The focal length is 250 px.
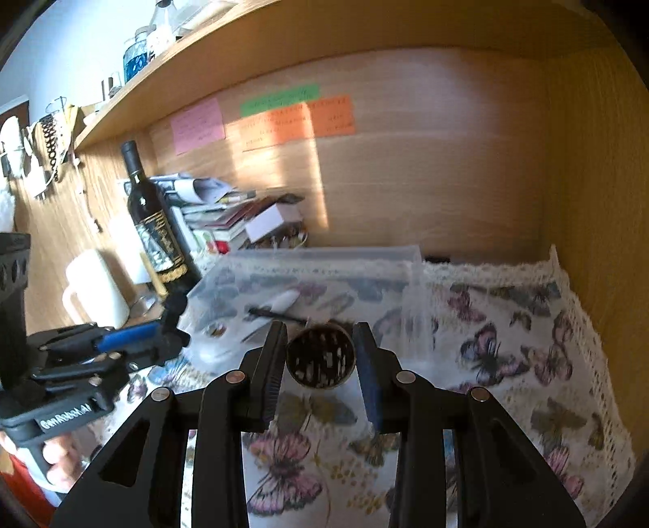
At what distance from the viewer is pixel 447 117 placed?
10.57 inches

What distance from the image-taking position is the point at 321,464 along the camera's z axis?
155 mm

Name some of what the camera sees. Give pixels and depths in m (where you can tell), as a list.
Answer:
- bin [325, 264]
- round black metal grinder [321, 358]: 0.109 m
- white jug [95, 297]

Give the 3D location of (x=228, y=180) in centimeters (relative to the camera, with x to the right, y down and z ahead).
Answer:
(-17.4, -17.3, 44.2)

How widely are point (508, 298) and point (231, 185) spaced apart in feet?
1.641

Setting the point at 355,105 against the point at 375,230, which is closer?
the point at 355,105

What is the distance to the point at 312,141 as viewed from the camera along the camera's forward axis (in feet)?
1.168

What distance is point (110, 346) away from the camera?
11.7 centimetres

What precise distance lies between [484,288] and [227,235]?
1.271 feet

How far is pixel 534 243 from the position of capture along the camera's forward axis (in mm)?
304

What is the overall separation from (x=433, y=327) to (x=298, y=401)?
16.4 centimetres

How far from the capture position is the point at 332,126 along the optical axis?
334 millimetres

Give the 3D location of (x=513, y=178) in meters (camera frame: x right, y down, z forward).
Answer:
(0.291, -0.136, 0.273)

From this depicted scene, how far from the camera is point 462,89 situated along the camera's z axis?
0.235 metres

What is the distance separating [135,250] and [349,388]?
0.466 m

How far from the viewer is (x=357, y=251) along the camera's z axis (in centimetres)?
28.7

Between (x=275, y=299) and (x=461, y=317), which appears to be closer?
(x=461, y=317)

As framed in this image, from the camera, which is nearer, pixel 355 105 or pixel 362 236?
pixel 355 105
